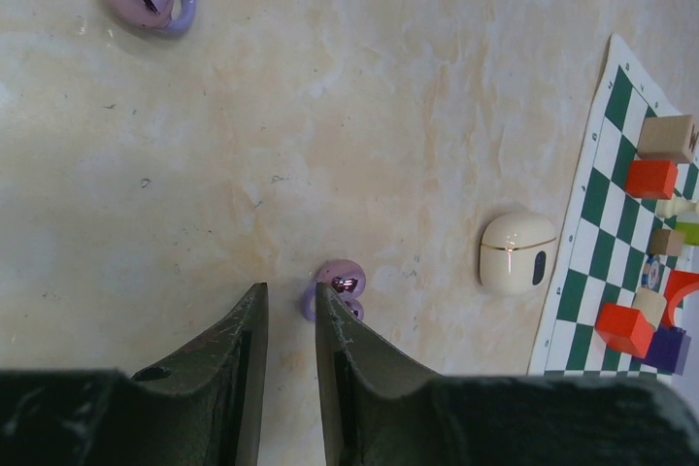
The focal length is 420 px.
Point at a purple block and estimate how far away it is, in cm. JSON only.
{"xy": [666, 356], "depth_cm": 38.8}
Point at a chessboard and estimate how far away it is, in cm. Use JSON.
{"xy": [612, 220], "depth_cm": 32.8}
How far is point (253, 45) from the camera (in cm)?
13.8
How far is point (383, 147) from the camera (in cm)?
17.8
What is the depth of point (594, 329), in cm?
33.9
